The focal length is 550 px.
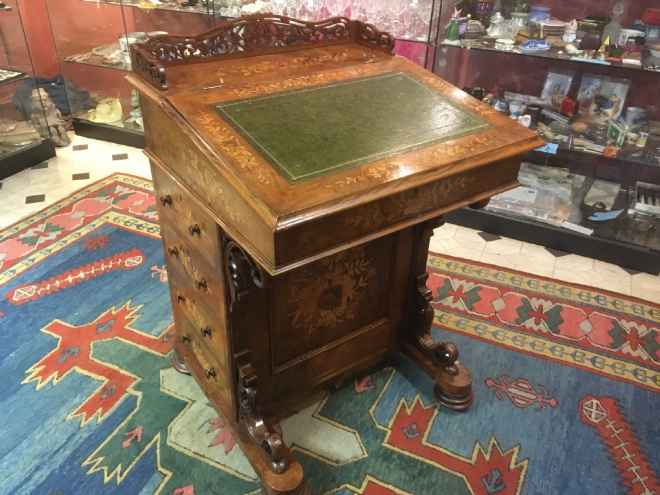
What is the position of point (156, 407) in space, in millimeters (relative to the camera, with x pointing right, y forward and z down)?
(-672, 2131, 618)

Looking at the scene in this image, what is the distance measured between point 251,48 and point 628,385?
6.59 feet

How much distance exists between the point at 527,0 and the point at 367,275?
6.89 ft

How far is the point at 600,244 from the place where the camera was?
310cm

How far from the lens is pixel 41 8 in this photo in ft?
14.5

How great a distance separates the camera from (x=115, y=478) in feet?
6.12

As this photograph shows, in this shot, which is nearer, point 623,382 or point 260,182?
point 260,182

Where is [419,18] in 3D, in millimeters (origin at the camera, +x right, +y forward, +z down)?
(528, 3254, -1353)

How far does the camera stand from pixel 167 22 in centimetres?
405

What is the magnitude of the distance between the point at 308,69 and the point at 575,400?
5.42ft

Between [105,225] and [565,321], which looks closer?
[565,321]

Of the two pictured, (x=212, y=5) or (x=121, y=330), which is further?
(x=212, y=5)

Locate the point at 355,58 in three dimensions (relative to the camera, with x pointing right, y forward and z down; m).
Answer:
(0.09, 1.96, -0.67)

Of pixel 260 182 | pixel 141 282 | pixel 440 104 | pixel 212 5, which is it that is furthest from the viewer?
pixel 212 5

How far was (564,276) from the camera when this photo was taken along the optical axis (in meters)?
2.96

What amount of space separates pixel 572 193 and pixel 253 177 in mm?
2646

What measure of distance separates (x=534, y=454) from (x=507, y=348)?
0.56 meters

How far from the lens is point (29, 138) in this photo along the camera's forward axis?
396 cm

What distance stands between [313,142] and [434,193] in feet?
1.12

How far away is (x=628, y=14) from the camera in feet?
9.64

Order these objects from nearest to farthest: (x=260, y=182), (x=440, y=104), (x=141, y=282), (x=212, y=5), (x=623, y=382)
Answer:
(x=260, y=182)
(x=440, y=104)
(x=623, y=382)
(x=141, y=282)
(x=212, y=5)

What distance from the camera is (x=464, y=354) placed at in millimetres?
2443

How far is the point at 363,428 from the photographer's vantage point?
2.07 metres
